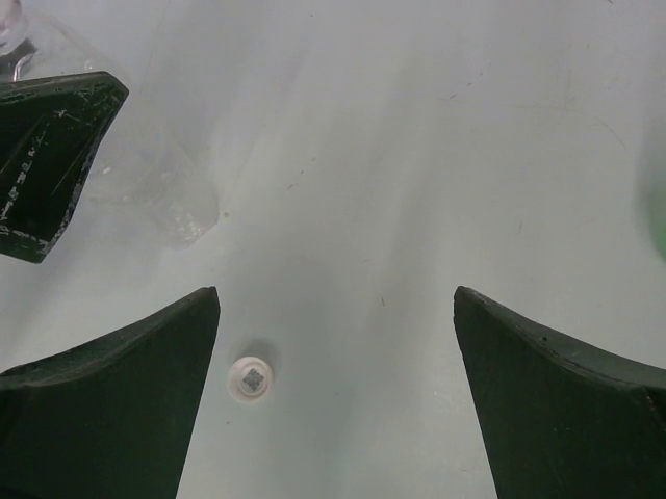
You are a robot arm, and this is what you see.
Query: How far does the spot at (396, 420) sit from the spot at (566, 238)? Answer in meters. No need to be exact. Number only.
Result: 0.18
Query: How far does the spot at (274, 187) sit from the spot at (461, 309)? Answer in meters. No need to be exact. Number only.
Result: 0.22
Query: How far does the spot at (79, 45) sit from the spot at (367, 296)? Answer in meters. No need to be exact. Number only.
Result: 0.39
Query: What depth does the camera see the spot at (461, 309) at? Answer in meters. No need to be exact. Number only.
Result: 0.14
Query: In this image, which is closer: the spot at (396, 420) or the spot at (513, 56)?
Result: spot at (396, 420)
